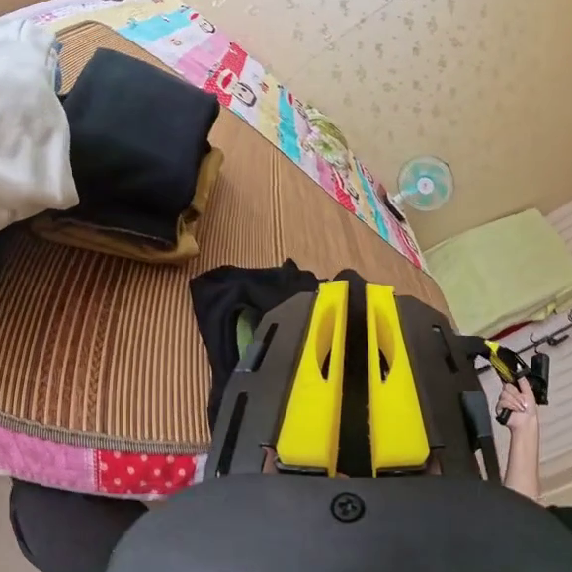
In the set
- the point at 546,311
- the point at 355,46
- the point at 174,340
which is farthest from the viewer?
the point at 546,311

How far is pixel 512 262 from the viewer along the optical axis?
1885 mm

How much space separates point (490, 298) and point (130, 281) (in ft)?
8.142

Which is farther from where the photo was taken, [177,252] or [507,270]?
[507,270]

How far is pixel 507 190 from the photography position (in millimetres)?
1833

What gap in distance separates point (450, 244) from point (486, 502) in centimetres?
278.9

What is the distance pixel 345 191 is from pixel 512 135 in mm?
1546

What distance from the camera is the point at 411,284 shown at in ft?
4.031

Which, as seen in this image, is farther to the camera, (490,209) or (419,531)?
(490,209)

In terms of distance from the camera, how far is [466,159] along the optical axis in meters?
1.644

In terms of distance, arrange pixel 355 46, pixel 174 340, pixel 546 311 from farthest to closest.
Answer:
pixel 546 311, pixel 355 46, pixel 174 340

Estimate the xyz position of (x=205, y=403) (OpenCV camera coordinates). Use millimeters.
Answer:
(-106, 144, 333)

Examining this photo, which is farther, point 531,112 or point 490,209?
point 490,209

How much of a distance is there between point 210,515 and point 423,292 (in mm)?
1434

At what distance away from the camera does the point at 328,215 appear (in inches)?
37.16

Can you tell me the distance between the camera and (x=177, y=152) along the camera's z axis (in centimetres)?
33.9

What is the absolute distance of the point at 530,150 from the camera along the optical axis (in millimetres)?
1490

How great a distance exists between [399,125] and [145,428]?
6.269 feet

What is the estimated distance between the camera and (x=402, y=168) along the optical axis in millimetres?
1615

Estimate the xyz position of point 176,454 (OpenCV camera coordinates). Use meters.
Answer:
(-0.135, 0.185, 0.278)

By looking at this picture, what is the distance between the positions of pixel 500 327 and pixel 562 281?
70.9cm

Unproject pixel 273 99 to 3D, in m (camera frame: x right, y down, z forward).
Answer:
(-0.104, -0.851, 1.138)

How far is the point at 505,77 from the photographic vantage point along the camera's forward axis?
1.110 m
